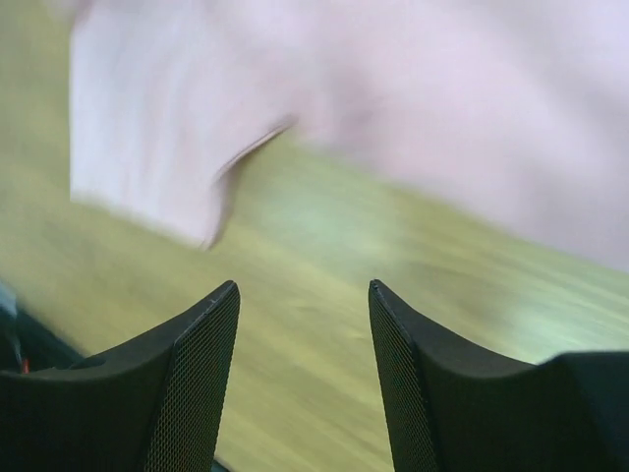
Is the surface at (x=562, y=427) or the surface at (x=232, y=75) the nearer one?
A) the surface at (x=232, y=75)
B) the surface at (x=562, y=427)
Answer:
B) the surface at (x=562, y=427)
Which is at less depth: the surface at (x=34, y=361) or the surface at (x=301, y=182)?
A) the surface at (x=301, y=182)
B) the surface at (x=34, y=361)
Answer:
A) the surface at (x=301, y=182)
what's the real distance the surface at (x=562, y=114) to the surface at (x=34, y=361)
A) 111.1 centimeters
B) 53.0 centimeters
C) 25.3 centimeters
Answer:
B) 53.0 centimeters
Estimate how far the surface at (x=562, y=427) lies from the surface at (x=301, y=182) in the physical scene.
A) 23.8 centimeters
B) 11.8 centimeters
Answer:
A) 23.8 centimeters
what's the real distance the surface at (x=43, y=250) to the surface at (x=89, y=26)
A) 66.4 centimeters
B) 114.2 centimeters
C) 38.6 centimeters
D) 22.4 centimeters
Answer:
D) 22.4 centimeters
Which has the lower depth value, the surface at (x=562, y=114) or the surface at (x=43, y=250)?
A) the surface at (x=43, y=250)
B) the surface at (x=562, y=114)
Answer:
B) the surface at (x=562, y=114)
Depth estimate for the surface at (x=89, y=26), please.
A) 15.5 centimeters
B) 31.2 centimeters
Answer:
B) 31.2 centimeters
